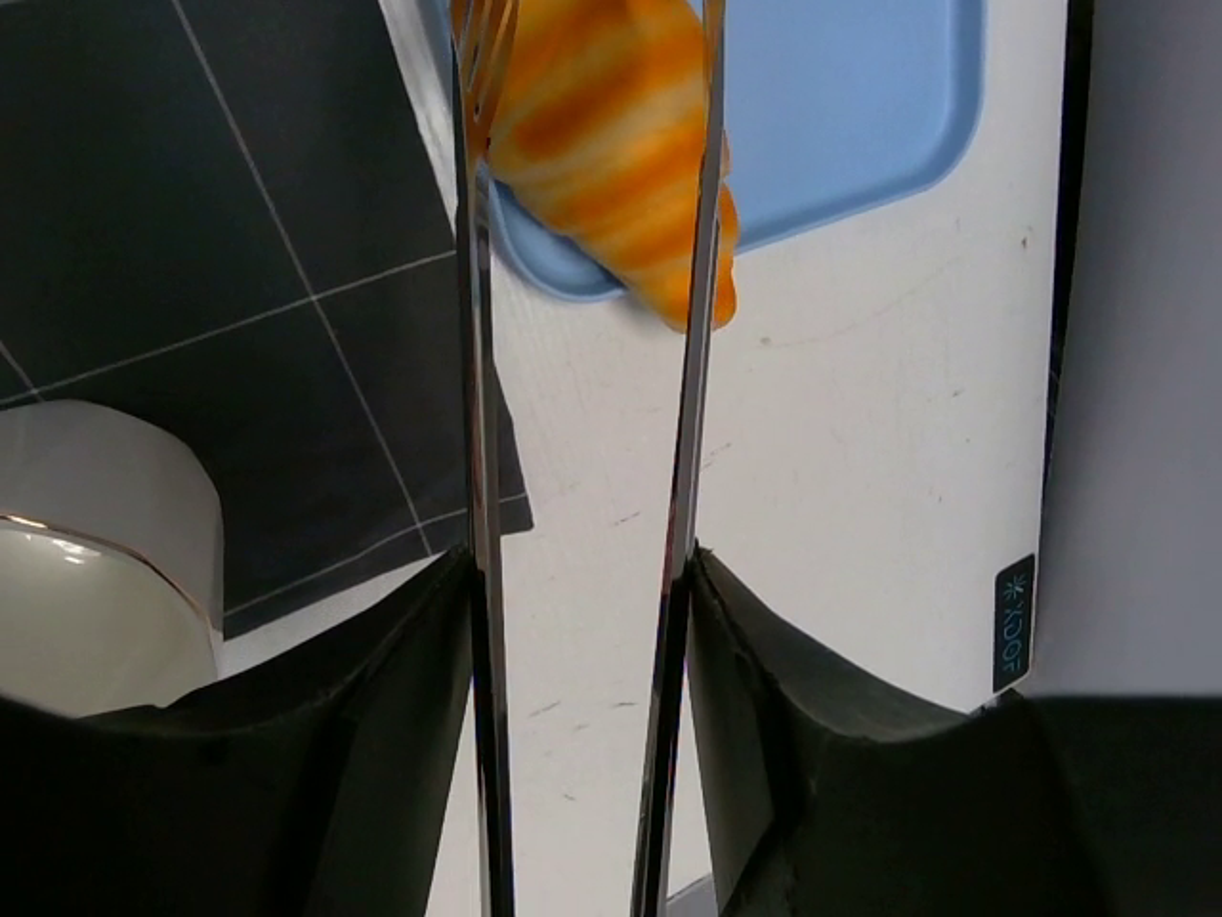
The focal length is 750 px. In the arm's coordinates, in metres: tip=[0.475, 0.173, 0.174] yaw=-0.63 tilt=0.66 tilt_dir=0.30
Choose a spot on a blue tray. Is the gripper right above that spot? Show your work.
Blue tray: at (850, 94)
Going straight down, the gripper lands at: (422, 377)
Gap right in the picture ≈ 0.178 m
Gap up in the picture ≈ 0.104 m
Picture right, in the arm's axes = (cos(yaw), sin(yaw)) = (cos(-0.63), sin(-0.63)) = (0.808, -0.589)
Picture up, in the arm's axes = (-sin(yaw), cos(yaw)) = (0.589, 0.808)
Move = gap right × picture right + gap up × picture up = 0.178 × (0.808, -0.589) + 0.104 × (0.589, 0.808) = (0.205, -0.021) m
Goal = tip + move = (0.475, 0.173) + (0.205, -0.021) = (0.680, 0.152) m
Length of the move = √(0.205² + (-0.021)²) = 0.206 m
Lined up (within 0.02 m)? 0.206 ≥ 0.02, so no
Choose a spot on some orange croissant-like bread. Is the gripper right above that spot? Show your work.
Orange croissant-like bread: at (596, 144)
Going straight down, the gripper lands at: (422, 377)
Gap right in the picture ≈ 0.045 m
Gap up in the picture ≈ 0.080 m
Picture right, in the arm's axes = (cos(yaw), sin(yaw)) = (cos(-0.63), sin(-0.63)) = (0.808, -0.589)
Picture up, in the arm's axes = (-sin(yaw), cos(yaw)) = (0.589, 0.808)
Move = gap right × picture right + gap up × picture up = 0.045 × (0.808, -0.589) + 0.080 × (0.589, 0.808) = (0.083, 0.038) m
Goal = tip + move = (0.475, 0.173) + (0.083, 0.038) = (0.558, 0.211) m
Length of the move = √(0.083² + 0.038²) = 0.091 m
Lined up (within 0.02 m)? 0.091 ≥ 0.02, so no
